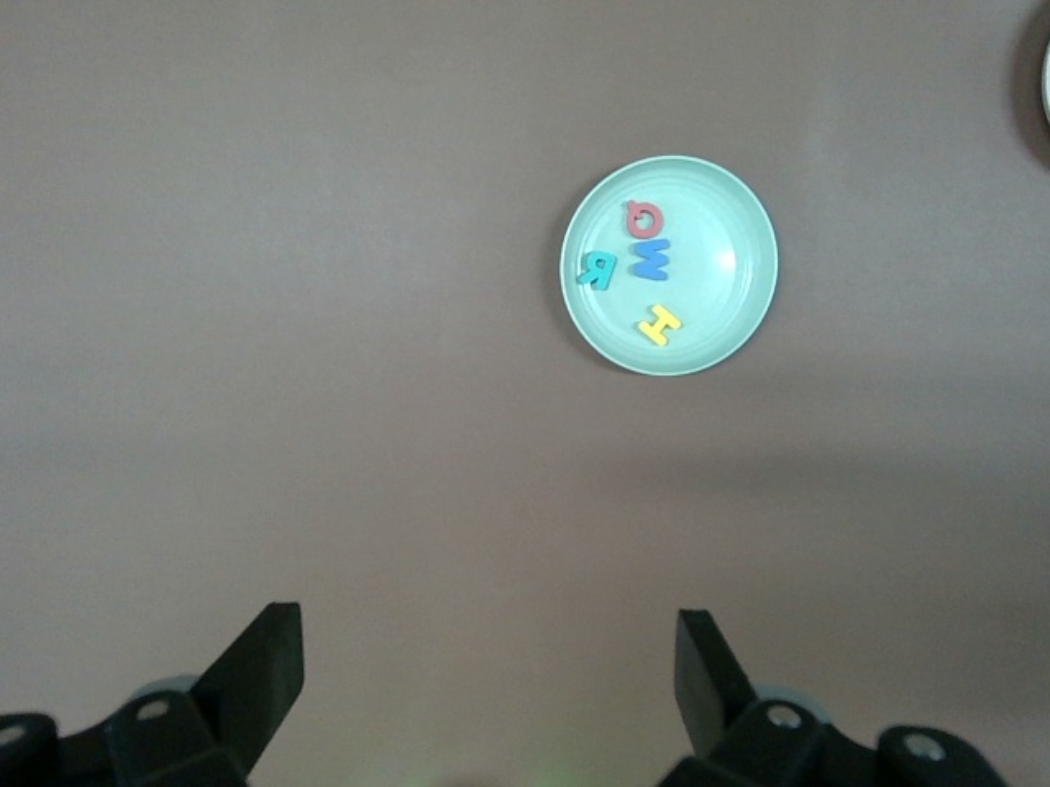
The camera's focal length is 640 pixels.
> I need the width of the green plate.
198 millimeters
